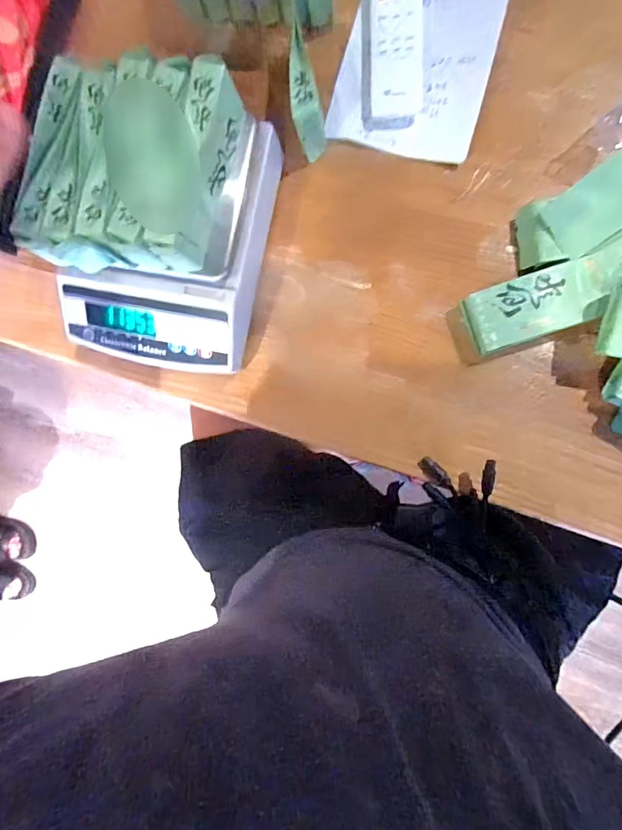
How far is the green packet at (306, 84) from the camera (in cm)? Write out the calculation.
Edge pixels: (292, 28), (320, 157)
Real size ≈ 13.0 cm
Size in the image = sqrt((320 - 292)^2 + (157 - 28)^2) = 132 px
Focal length ≈ 440 px
Distance = focal length * real size / size in the image = 440 * 13.0 / 132 = 43.3 cm
